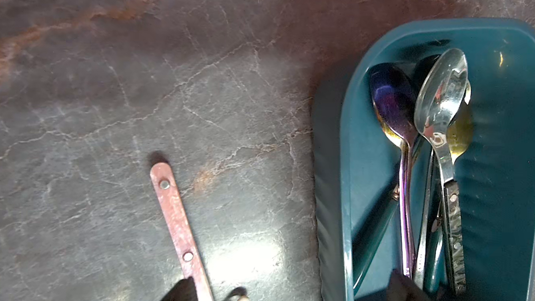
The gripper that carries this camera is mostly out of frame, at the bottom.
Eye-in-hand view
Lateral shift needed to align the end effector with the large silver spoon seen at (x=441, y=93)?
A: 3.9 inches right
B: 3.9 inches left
A: 3.9 inches right

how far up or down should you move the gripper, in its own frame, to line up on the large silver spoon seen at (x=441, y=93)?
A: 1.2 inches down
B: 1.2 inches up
B: 1.2 inches up

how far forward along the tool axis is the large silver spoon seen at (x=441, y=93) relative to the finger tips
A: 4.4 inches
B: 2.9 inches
A: 4.4 inches

